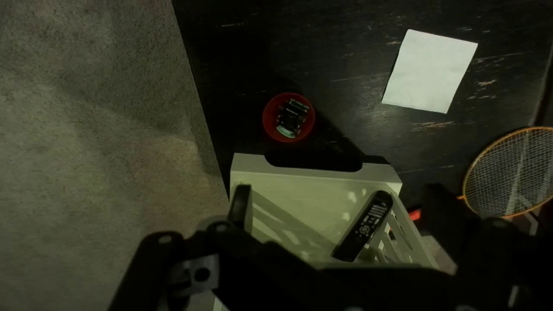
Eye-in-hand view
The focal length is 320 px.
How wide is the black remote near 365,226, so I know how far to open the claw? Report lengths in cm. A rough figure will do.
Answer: Approx. 6cm.
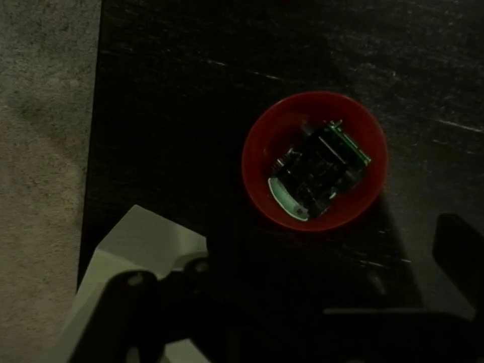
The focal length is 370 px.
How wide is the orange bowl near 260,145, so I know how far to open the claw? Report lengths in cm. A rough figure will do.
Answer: Approx. 12cm.
